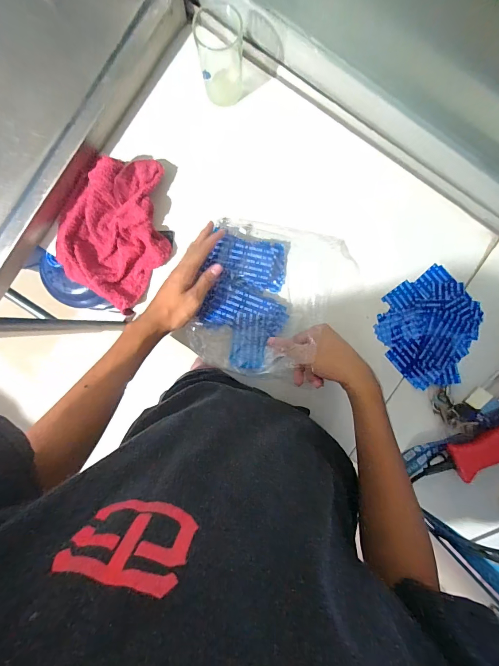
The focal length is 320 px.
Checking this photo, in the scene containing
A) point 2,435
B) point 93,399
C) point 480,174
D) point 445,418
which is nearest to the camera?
point 2,435

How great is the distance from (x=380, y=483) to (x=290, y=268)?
1.020 ft

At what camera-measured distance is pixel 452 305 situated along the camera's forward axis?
495 millimetres

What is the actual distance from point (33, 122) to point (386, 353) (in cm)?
60.9

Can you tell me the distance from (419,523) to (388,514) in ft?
0.116

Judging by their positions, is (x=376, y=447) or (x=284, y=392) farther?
(x=284, y=392)

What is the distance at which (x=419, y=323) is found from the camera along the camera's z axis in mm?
497

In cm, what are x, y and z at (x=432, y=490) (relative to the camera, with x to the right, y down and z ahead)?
(30.5, 26.2, 53.5)

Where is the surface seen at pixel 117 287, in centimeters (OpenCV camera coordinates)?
(-19.9, -6.9, 48.2)

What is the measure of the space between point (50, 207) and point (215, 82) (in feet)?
0.977

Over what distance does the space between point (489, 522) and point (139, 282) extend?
650 millimetres

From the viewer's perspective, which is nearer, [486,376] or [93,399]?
[93,399]

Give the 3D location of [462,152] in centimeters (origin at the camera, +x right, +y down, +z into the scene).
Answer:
(28.9, -24.5, 43.7)

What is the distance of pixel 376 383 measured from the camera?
1.277 ft

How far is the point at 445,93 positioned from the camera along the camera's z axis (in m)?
0.497

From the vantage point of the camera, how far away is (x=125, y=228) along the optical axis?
0.478m

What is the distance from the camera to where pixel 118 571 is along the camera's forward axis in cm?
15.7

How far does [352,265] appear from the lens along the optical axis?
49.9 cm

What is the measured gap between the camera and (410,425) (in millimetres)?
497

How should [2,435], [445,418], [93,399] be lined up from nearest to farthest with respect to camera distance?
[2,435] < [93,399] < [445,418]

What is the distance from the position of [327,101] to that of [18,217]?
48.4 cm

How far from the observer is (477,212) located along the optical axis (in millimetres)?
480

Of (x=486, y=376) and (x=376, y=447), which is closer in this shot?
(x=376, y=447)
